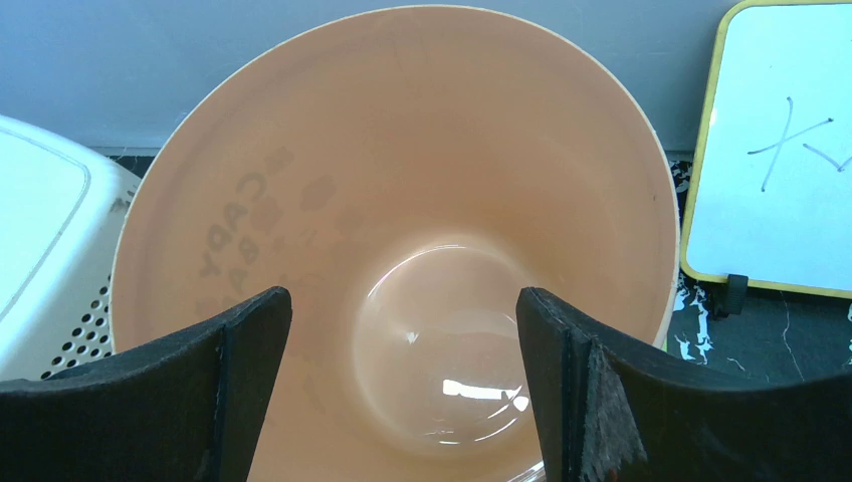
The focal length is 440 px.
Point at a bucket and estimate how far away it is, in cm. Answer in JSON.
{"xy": [415, 170], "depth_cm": 33.2}
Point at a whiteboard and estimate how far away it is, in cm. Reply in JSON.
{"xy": [768, 226], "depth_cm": 33.6}
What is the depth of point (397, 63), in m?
0.248
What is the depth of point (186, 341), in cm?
9.1
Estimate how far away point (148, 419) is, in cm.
7.0
